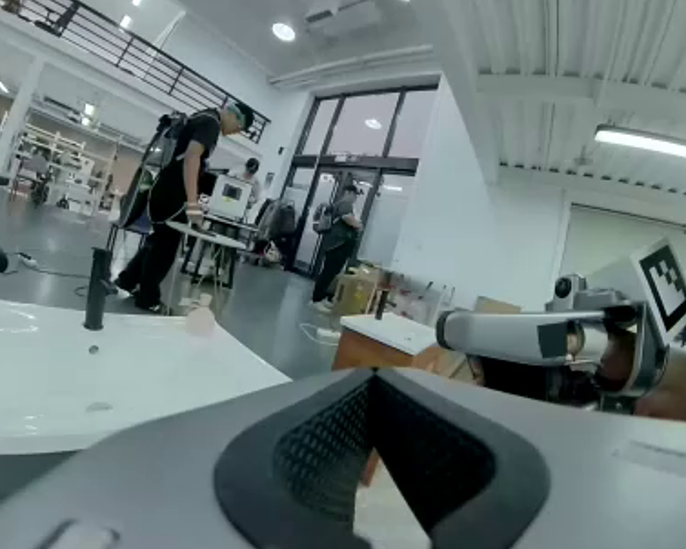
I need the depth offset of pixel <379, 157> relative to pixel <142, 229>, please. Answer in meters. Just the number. 2.60
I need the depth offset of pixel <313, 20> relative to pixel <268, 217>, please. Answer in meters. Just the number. -1.93
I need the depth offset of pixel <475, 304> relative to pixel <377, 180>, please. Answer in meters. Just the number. -1.47
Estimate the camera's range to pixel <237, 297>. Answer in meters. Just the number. 2.91
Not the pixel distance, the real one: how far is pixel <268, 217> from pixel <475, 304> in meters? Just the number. 4.31
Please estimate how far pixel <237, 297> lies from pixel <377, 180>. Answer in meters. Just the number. 3.38
